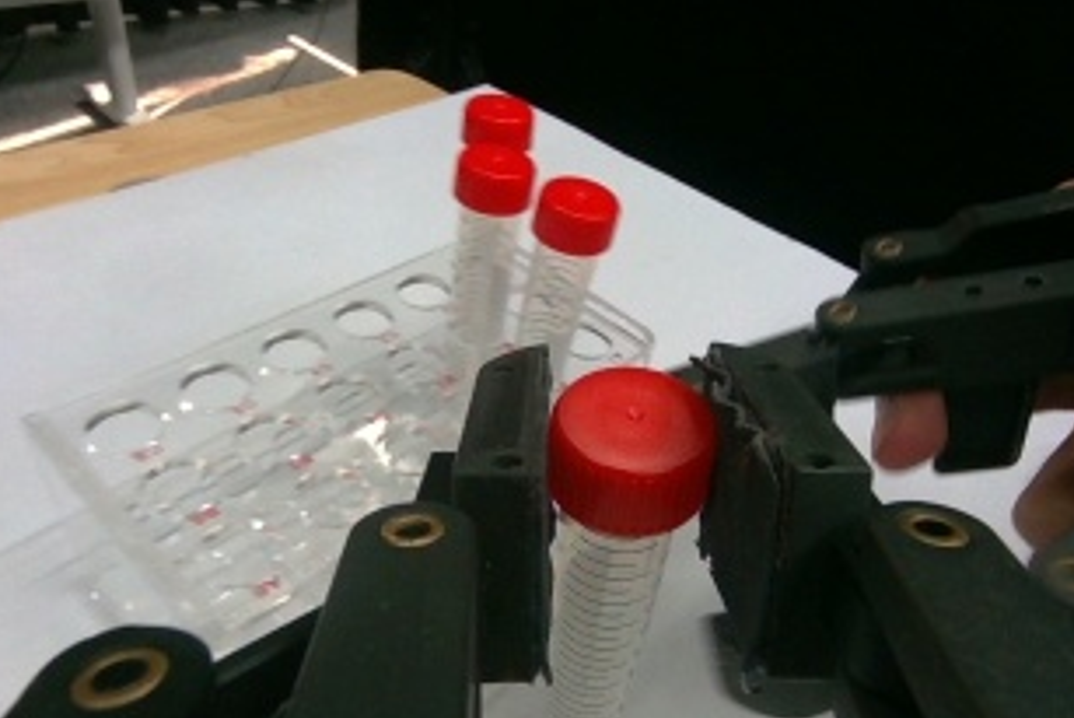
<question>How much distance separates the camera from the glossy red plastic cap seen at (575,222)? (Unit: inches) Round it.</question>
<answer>7 in</answer>
